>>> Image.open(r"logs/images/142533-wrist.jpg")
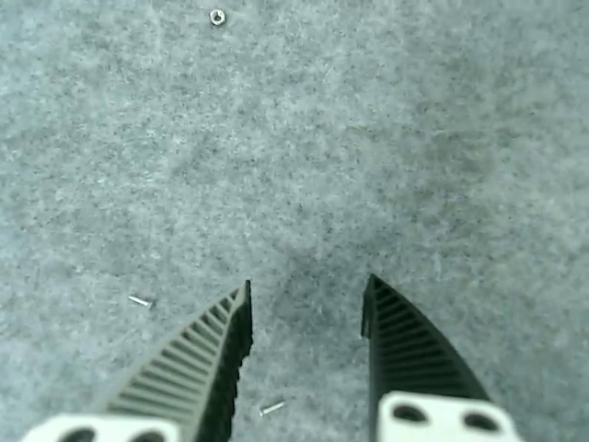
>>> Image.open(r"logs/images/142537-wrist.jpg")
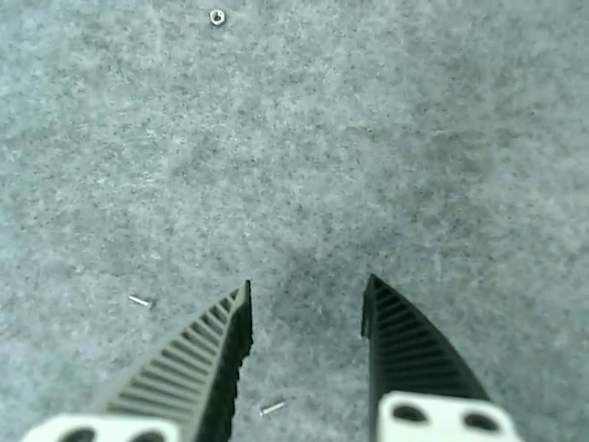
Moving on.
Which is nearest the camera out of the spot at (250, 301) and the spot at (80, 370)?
the spot at (250, 301)
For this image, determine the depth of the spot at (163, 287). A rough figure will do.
6 in
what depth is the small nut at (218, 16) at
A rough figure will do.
6 in
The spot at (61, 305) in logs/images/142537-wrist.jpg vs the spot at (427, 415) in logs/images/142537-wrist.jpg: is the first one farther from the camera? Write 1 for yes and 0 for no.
1
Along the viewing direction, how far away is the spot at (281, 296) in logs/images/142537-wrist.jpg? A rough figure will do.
6 in
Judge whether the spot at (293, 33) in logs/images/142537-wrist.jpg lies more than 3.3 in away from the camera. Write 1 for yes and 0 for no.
1
